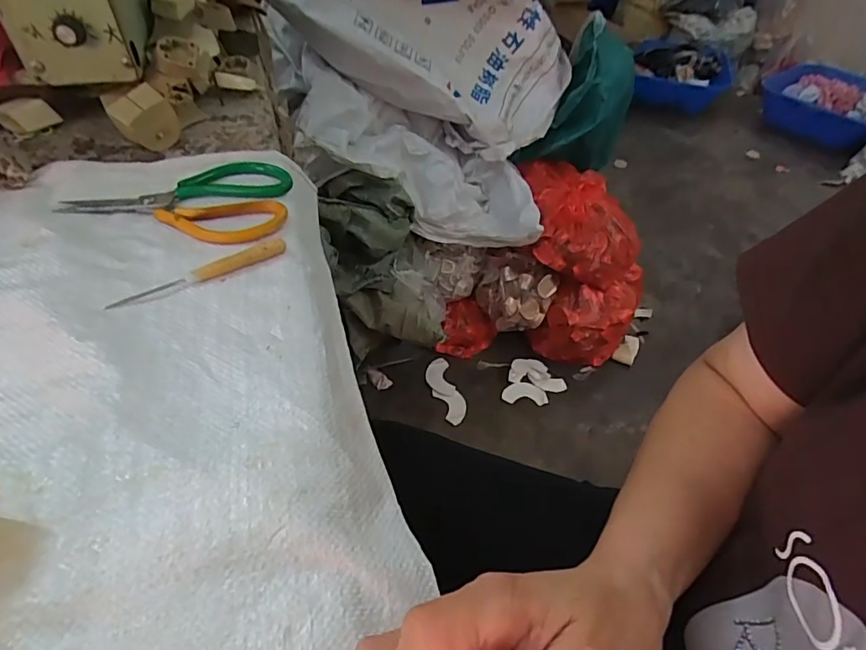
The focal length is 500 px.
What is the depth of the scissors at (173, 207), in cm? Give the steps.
Opposite edges: (58, 208), (287, 208)
Physical size parallel to the image plane ≈ 20.5 cm
Size in the image = 287 - 58 = 229 px
Depth = focal length · physical size / size in the image = 500 · 20.5 / 229 = 44.8 cm
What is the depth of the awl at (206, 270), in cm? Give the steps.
Opposite edges: (105, 310), (284, 241)
Physical size parallel to the image plane ≈ 14.8 cm
Size in the image = √((284 - 105)² + (310 - 241)²) = 192 px
Depth = focal length · physical size / size in the image = 500 · 14.8 / 192 = 38.5 cm
